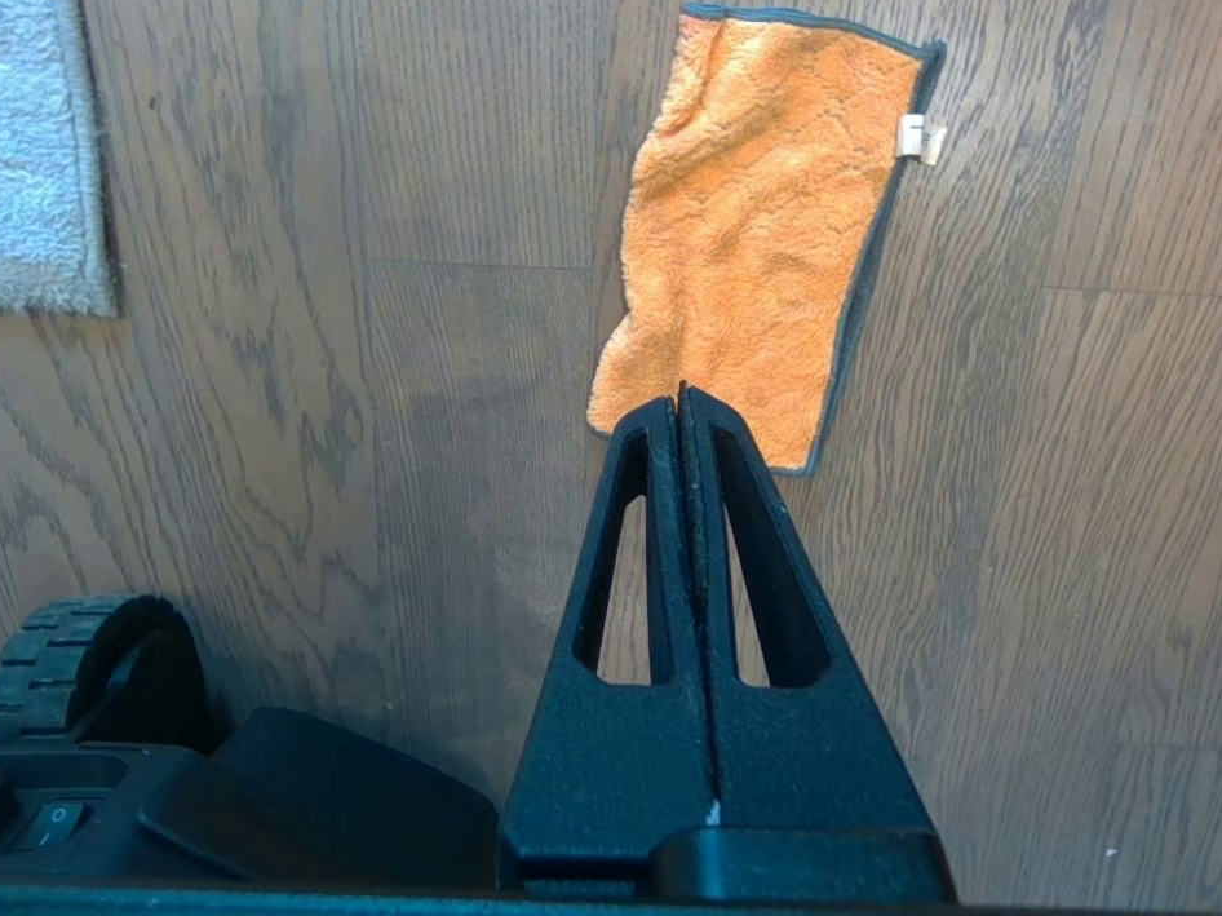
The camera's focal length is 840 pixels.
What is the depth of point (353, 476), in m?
0.513
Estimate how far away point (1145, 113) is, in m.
0.428
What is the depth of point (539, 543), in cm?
52.5
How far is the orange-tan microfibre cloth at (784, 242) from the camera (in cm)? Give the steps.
Actual span ~ 13.9 cm
Edge pixels: (630, 198), (876, 268)
Span in pixels = sqrt((876 - 630)**2 + (268 - 198)**2) = 256 px
Depth = focal length * actual span / span in pixels = 840 * 13.9 / 256 = 45.6 cm
